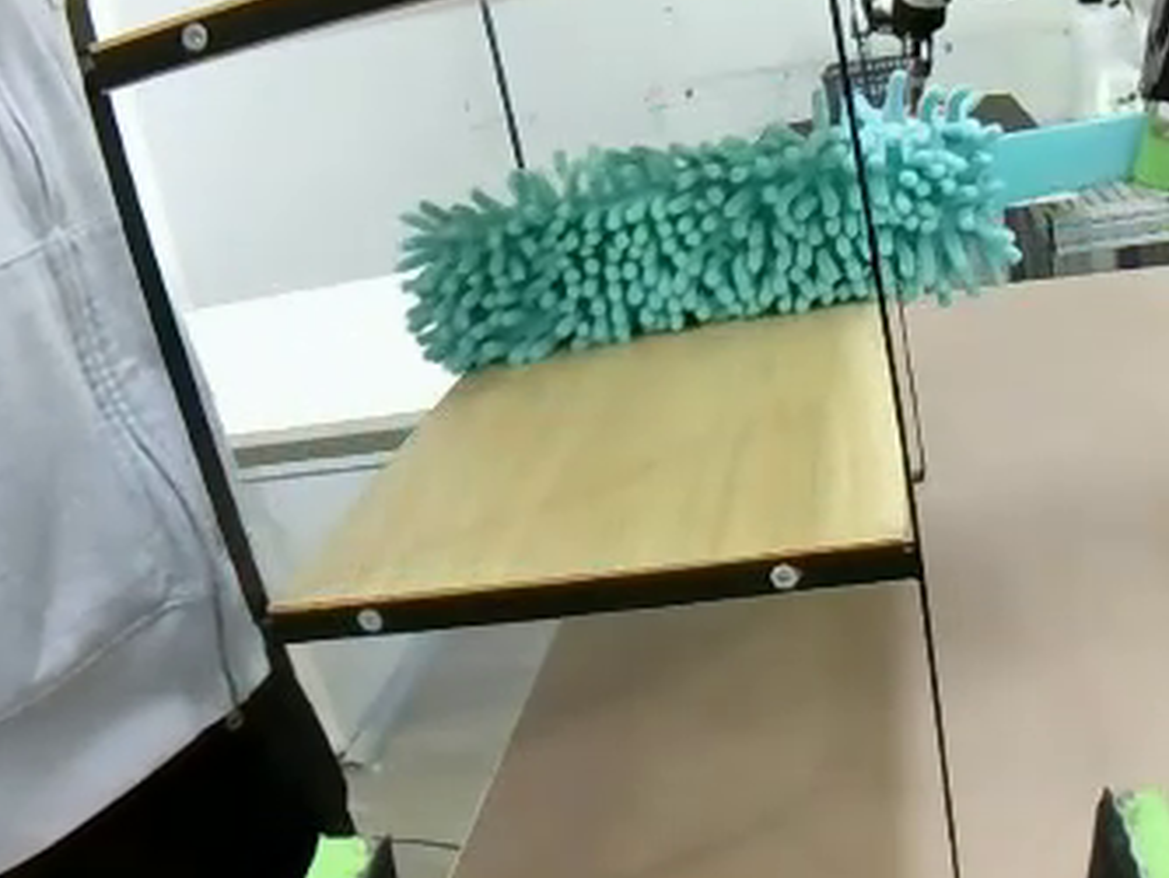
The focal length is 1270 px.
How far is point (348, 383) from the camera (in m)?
1.25
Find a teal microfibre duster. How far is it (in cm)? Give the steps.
Position in the image: (617, 246)
Opposite edges: (405, 266), (1001, 177)
Size in pixels = √((1001 - 405)² + (266 - 177)²) = 603 px
True size ≈ 27.7 cm
Distance from the camera = focal length × true size / size in pixels = 1270 × 27.7 / 603 = 58.3 cm
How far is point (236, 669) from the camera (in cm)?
65.2
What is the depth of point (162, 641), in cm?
61.3
